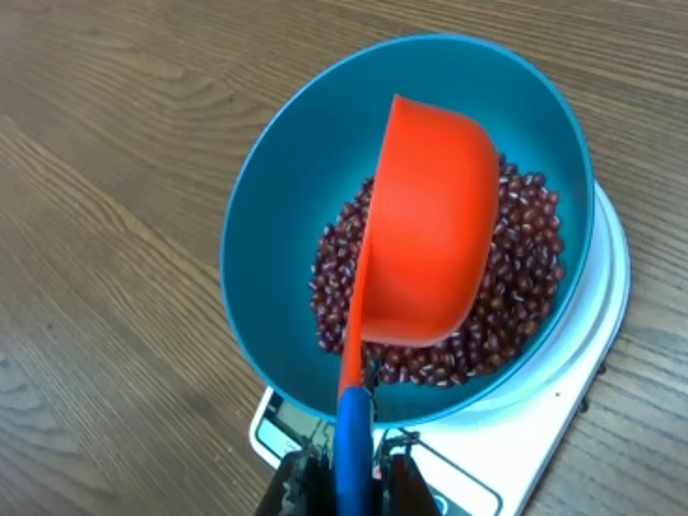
| the bowl located at (x=451, y=70) vertical displacement from fingertip boresight, wrist camera (centimeters) | up by 4 |
| distance from camera to the scale located at (x=483, y=449) (centimeters) | 28 |
| the bowl located at (x=451, y=70) horizontal side vs hand | right |
| sideways move to the scale located at (x=483, y=449) (centimeters) | right by 5 |
